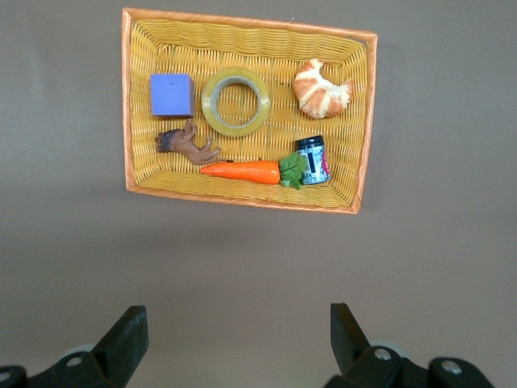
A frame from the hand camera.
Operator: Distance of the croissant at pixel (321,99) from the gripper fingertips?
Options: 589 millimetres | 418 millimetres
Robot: 418 millimetres
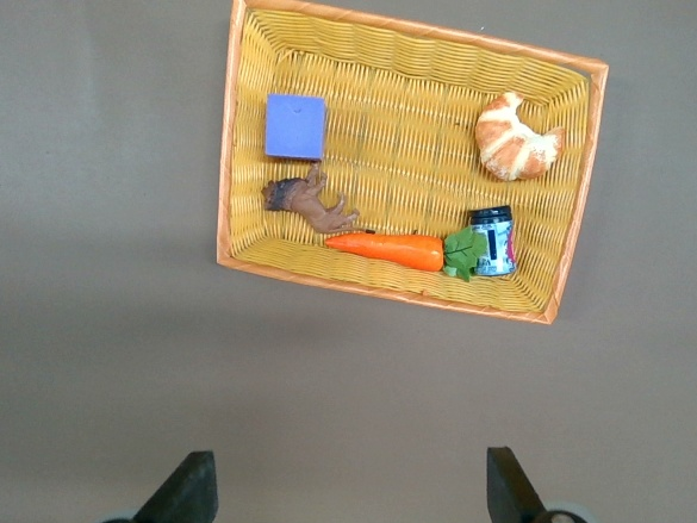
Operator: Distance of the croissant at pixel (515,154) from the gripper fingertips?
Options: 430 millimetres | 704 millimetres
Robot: 430 millimetres
